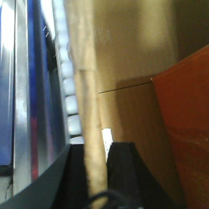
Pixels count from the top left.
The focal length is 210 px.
Does the cardboard carton seen at (136, 57) lie beyond 620 mm of the camera? Answer in JSON. Answer: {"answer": false}
What depth does the camera see the orange-red sheet seen at (199, 131) at (mm)? Answer in JSON. Answer: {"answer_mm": 217}
Looking at this photo, would you say the spot at pixel (189, 181) is nearer to the camera than the spot at pixel (196, 17)? Answer in JSON. Answer: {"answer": true}
Give an estimate of the distance between the orange-red sheet seen at (199, 131) and the cardboard carton seen at (136, 57). [mm] Answer in JSON. Answer: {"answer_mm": 122}
I want to know how far the spot at pixel (156, 157) is from the camera. [mm] Answer in JSON. Answer: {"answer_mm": 271}
Depth of the spot at pixel (159, 51) from the viewer (mm)? Answer in JSON. Answer: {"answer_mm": 285}
Is the spot at pixel (144, 72) more remote from the camera than the spot at pixel (80, 161)? Answer in JSON. Answer: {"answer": true}
